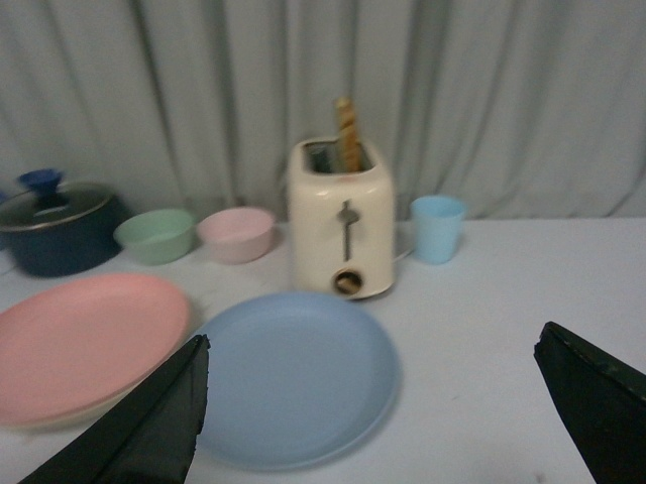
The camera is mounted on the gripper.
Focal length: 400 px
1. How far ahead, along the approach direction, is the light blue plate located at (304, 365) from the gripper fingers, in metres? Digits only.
0.235
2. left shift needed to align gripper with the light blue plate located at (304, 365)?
Yes
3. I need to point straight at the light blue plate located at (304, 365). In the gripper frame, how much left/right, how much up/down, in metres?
left by 0.029; down by 0.258
